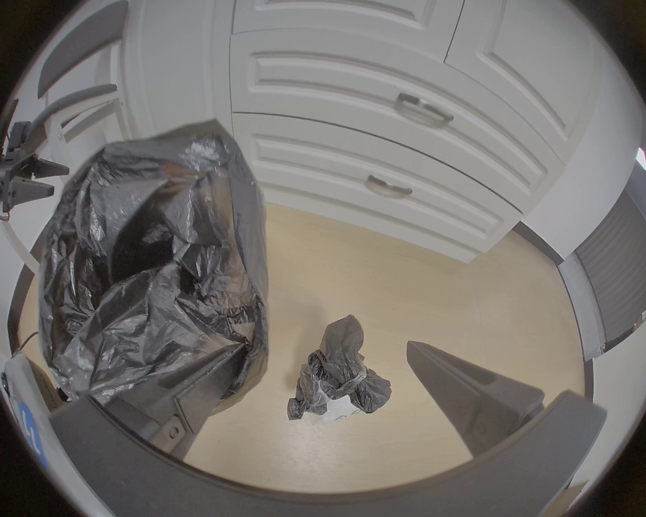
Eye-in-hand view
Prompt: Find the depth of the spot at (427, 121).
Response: About 0.243 meters.

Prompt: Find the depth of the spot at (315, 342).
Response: About 0.315 meters.

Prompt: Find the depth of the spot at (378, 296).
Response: About 0.394 meters.

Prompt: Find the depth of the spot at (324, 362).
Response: About 0.183 meters.

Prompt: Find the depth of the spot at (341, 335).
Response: About 0.175 meters.

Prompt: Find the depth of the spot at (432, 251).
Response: About 0.512 meters.

